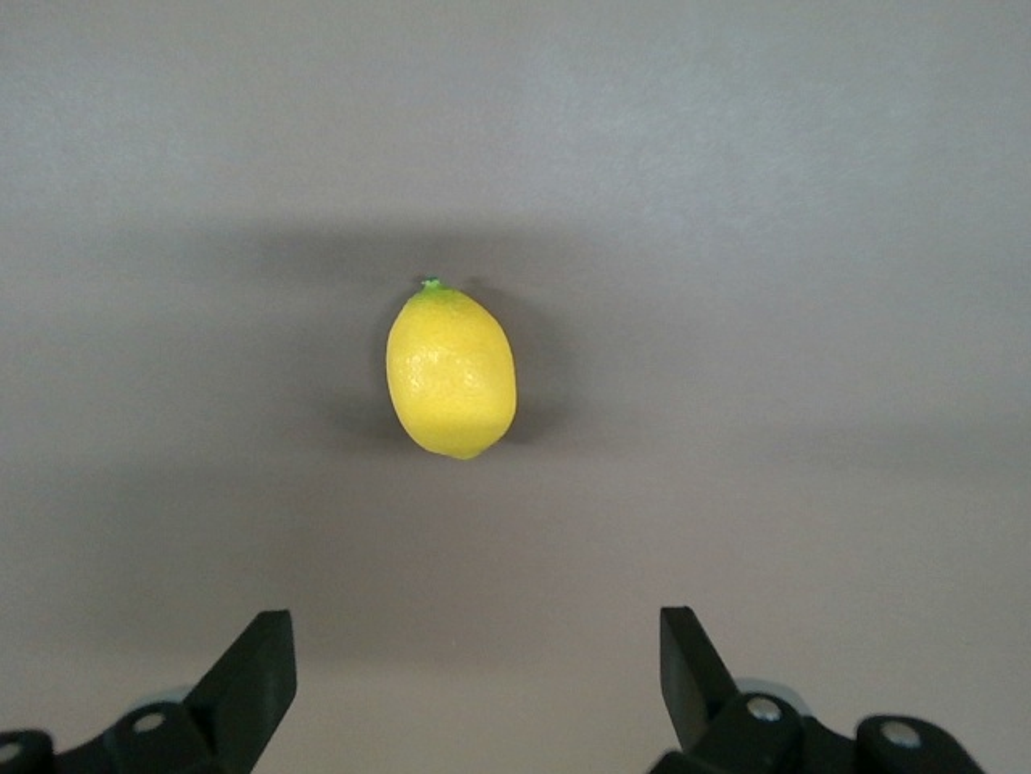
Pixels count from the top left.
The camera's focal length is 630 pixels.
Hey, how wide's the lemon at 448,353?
0.062 metres.
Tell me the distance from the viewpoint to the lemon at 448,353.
0.291 metres.
